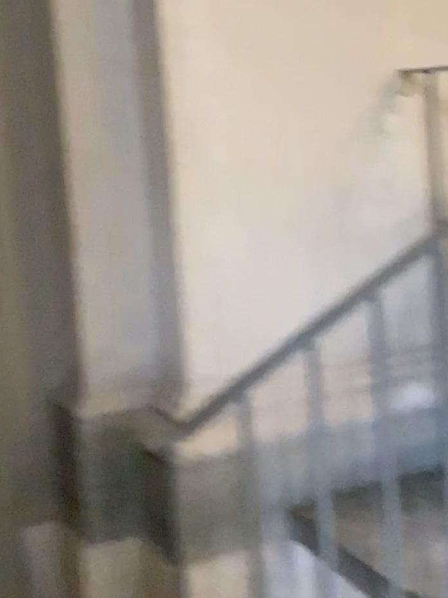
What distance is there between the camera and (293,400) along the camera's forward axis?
254 centimetres

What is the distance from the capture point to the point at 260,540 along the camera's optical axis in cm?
242

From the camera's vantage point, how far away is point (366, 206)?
259cm

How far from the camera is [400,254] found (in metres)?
2.63

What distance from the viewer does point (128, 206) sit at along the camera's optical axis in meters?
2.46

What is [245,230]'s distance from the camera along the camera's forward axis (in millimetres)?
2468

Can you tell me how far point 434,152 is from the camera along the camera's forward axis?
2.71 meters

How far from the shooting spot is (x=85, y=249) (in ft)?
8.26

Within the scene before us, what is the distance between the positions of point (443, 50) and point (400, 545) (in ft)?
4.18

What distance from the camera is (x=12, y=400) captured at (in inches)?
103

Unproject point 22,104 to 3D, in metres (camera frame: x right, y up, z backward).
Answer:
(-0.49, 0.48, -2.55)

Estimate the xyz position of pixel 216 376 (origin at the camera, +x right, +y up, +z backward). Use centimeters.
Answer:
(-2, -18, -246)

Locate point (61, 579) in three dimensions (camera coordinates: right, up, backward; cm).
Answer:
(-39, -67, -263)
